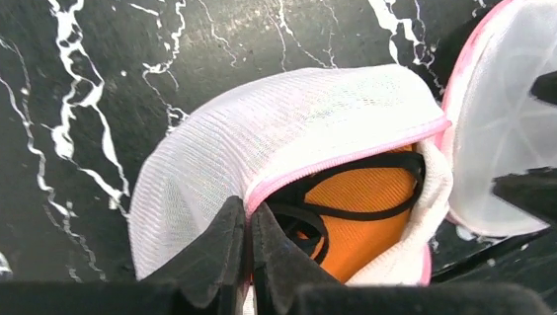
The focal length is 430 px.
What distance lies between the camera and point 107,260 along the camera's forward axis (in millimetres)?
272

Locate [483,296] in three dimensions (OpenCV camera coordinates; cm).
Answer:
(1.6, 1.1, 3.4)

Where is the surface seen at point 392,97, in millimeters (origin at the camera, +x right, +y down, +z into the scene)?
(45, -24, 172)

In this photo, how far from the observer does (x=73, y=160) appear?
0.261 meters

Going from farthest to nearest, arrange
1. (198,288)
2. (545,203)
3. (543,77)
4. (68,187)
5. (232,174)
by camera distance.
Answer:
(68,187)
(543,77)
(545,203)
(232,174)
(198,288)

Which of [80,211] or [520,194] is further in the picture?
[80,211]

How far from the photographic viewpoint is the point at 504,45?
269mm

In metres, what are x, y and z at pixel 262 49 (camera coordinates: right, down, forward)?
(-0.011, -0.068, 0.269)

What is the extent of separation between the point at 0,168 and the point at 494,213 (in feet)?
1.055

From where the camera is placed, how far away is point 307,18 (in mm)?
270

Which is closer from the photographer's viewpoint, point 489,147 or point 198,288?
point 198,288

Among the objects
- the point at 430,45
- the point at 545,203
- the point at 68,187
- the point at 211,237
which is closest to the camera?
the point at 211,237

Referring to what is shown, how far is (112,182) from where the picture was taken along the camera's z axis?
0.873ft

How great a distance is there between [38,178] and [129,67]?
0.091 meters

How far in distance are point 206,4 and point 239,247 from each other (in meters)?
0.200

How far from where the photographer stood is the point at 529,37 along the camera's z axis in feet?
0.898

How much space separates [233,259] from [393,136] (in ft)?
0.297

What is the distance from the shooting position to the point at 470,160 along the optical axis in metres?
0.282

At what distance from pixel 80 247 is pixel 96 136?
0.239ft

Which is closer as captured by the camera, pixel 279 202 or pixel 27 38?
pixel 279 202

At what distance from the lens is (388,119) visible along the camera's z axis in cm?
16.4

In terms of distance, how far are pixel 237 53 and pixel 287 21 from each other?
3.8 centimetres

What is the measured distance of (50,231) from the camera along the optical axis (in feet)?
0.869
